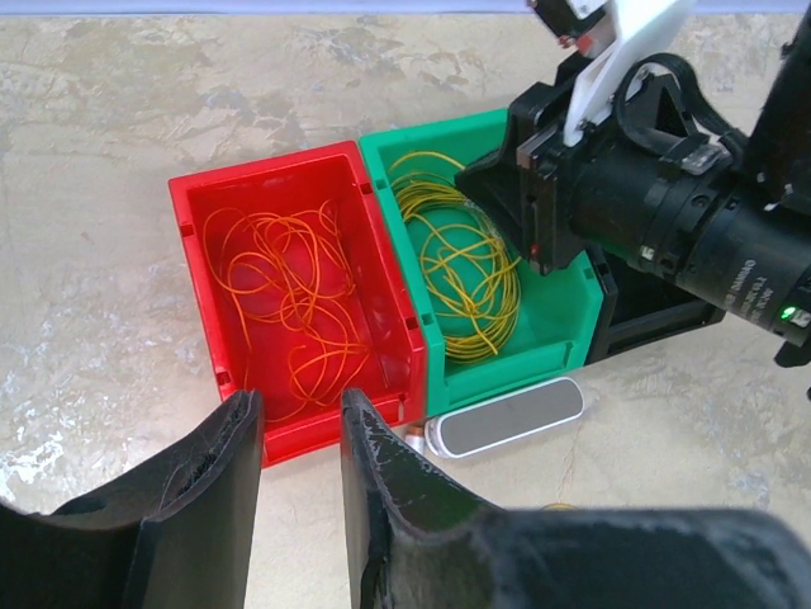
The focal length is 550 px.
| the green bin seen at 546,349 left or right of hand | Right. |
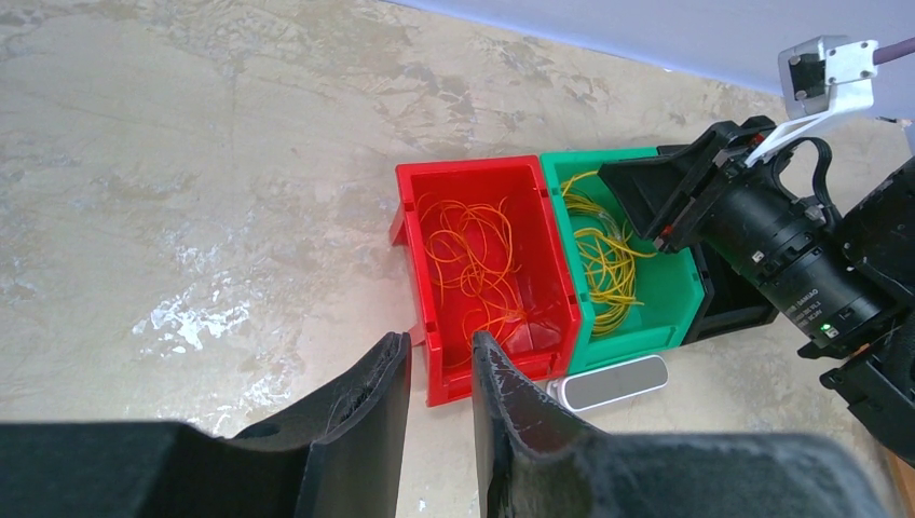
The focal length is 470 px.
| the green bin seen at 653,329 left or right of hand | Right. |
